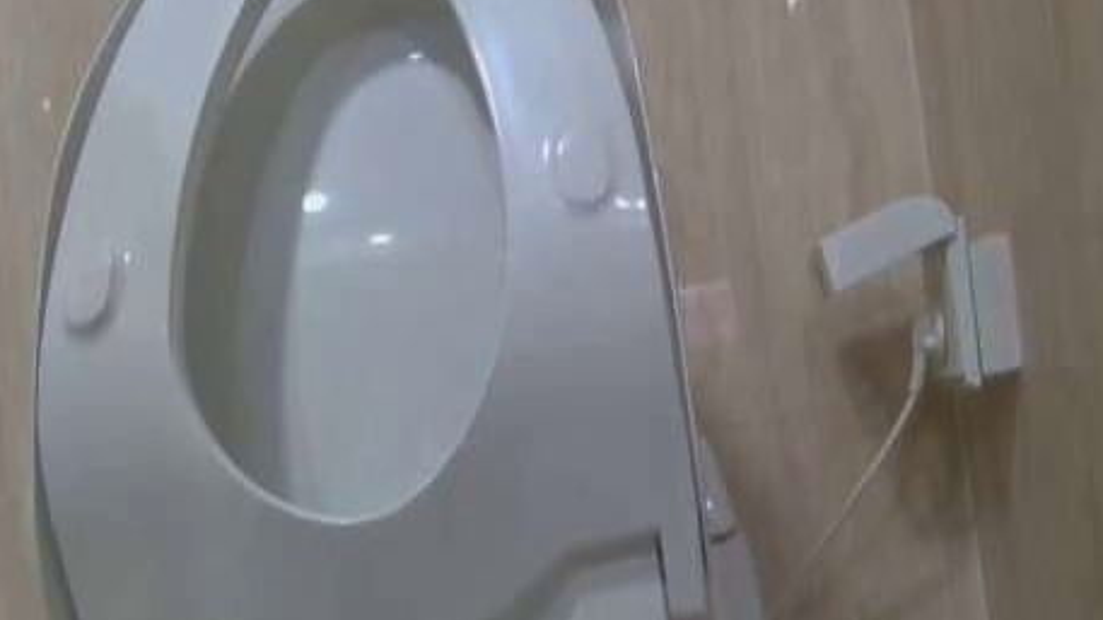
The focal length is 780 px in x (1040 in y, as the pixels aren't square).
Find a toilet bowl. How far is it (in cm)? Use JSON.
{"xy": [365, 418], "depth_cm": 51.3}
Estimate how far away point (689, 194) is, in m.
0.799
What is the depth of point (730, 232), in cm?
79.6
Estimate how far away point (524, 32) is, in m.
0.467
